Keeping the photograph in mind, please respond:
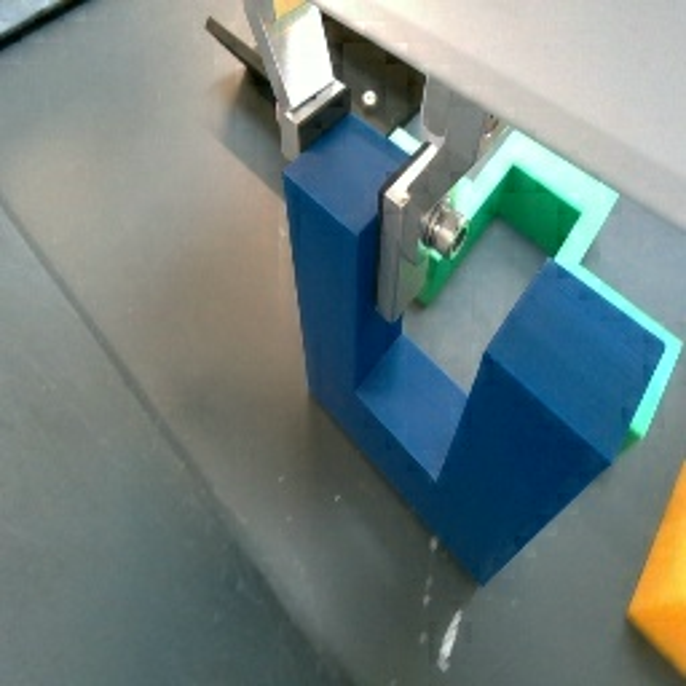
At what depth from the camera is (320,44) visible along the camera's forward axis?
0.126 meters

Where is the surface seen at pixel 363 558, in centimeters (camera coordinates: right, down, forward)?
(1.2, 6.8, 17.6)

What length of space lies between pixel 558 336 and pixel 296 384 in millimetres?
133

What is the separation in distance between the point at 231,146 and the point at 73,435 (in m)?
0.173

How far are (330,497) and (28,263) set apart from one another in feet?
0.600

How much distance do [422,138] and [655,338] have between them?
0.208 metres

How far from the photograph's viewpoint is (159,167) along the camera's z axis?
10.56 inches

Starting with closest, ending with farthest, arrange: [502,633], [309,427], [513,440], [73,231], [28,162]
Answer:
[513,440], [502,633], [309,427], [73,231], [28,162]

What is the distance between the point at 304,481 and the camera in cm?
18.9

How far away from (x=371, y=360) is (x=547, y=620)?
0.348 feet

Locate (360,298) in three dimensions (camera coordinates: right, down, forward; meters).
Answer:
(0.008, -0.011, 0.135)

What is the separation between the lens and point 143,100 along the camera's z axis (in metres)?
0.295

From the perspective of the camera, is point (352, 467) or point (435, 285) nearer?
point (352, 467)

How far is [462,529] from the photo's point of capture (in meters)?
0.157

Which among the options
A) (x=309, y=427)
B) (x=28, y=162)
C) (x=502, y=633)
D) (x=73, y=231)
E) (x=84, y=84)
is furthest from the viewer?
(x=84, y=84)

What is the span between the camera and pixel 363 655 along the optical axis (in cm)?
16.2

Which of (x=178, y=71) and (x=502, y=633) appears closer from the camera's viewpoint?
(x=502, y=633)

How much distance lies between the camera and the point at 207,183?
0.263m

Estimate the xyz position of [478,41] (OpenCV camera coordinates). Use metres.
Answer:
(0.023, -0.037, 0.068)

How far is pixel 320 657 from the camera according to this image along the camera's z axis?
0.161 metres

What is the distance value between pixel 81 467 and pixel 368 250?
121mm

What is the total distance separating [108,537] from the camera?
0.462 feet

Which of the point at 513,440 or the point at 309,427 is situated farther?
the point at 309,427
